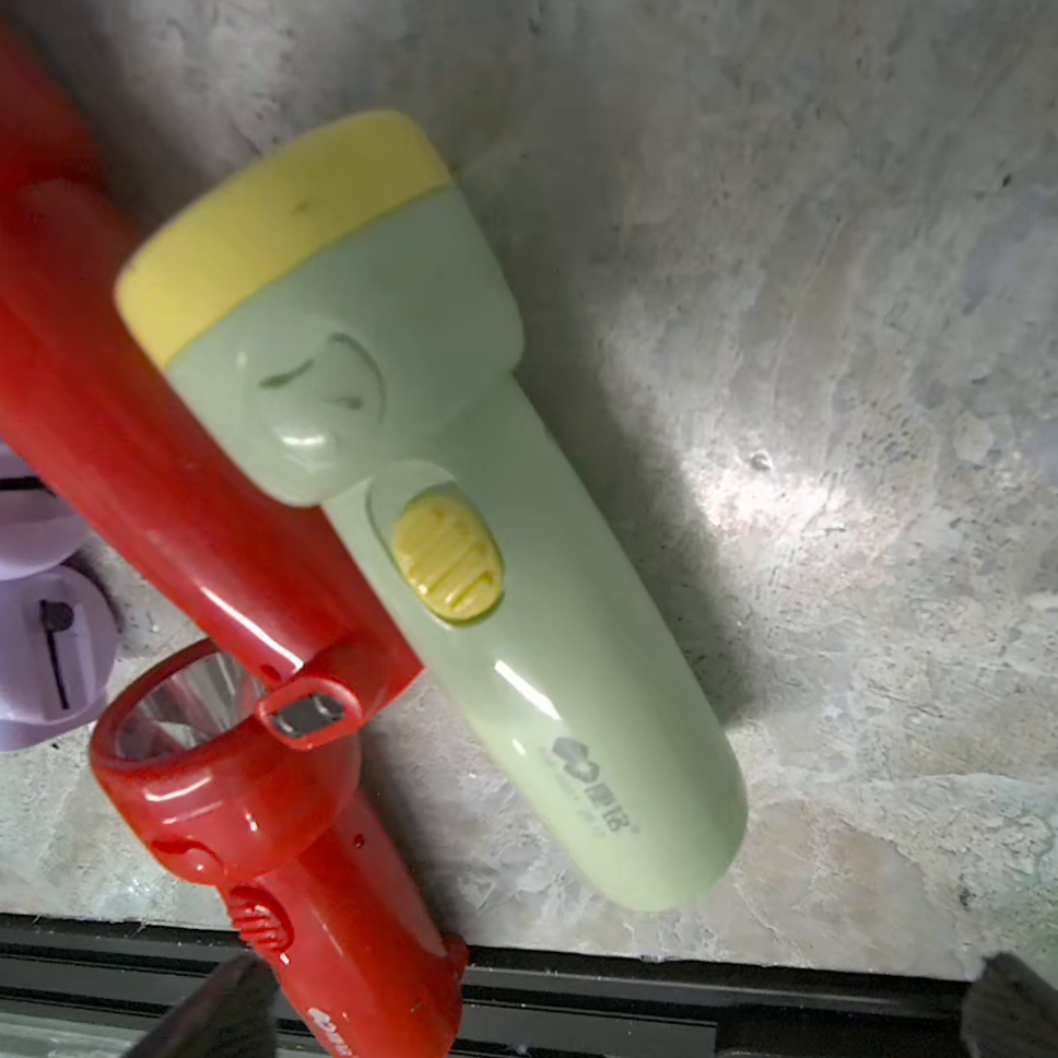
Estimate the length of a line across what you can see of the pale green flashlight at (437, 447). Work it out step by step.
Real size ≈ 11.4 cm
Edge pixels: (235, 177), (738, 847)
Size in pixels = √((738 - 235)² + (847 - 177)²) = 838 px
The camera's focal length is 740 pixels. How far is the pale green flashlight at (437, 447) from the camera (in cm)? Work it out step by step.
Depth = focal length · real size / size in pixels = 740 · 11.4 / 838 = 10.1 cm
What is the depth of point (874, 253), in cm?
11.1
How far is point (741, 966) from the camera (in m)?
0.20
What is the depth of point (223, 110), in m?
0.12
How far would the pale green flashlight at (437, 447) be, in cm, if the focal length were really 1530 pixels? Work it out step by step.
Depth = focal length · real size / size in pixels = 1530 · 11.4 / 838 = 20.8 cm
